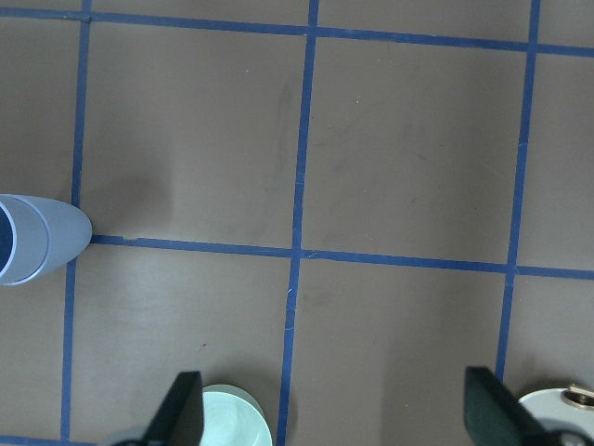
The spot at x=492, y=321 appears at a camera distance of 48 cm.
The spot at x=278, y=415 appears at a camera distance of 49 cm.
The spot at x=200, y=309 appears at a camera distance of 48 cm.
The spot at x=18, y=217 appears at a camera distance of 34 cm.
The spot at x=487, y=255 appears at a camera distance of 47 cm.
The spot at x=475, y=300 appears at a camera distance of 48 cm.
